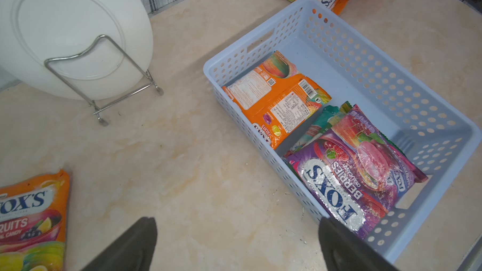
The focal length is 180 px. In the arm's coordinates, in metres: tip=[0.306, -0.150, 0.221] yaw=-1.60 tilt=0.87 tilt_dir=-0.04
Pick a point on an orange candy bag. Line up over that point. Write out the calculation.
Orange candy bag: pixel (278, 97)
Where the gripper would land: (231, 208)
Offset right in the image: about 0.081 m
Offset up in the image: about 0.161 m
Image right, in the arm's axes = (cos(yaw), sin(yaw)) = (cos(-1.60), sin(-1.60)) = (-0.029, -1.000)
Image up, in the arm's axes = (-sin(yaw), cos(yaw)) = (1.000, -0.029)
Move = offset right * image right + offset up * image up = 0.081 * (-0.029, -1.000) + 0.161 * (1.000, -0.029) = (0.159, -0.086) m
Goal = tip + move = (0.306, -0.150) + (0.159, -0.086) = (0.465, -0.236) m
Length of the move = sqrt(0.159^2 + (-0.086)^2) = 0.181 m
Lined up to begin with (within 0.02 m)? 0.181 >= 0.02, so no
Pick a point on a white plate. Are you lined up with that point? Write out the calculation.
White plate: pixel (47, 0)
Where the gripper would land: (231, 208)
Offset right in the image: about -0.214 m
Offset up in the image: about 0.214 m
Image right, in the arm's axes = (cos(yaw), sin(yaw)) = (cos(-1.60), sin(-1.60)) = (-0.029, -1.000)
Image up, in the arm's axes = (-sin(yaw), cos(yaw)) = (1.000, -0.029)
Move = offset right * image right + offset up * image up = -0.214 * (-0.029, -1.000) + 0.214 * (1.000, -0.029) = (0.220, 0.208) m
Goal = tip + move = (0.306, -0.150) + (0.220, 0.208) = (0.526, 0.058) m
Length of the move = sqrt(0.220^2 + 0.208^2) = 0.303 m
Lined up (within 0.02 m)? 0.303 >= 0.02, so no
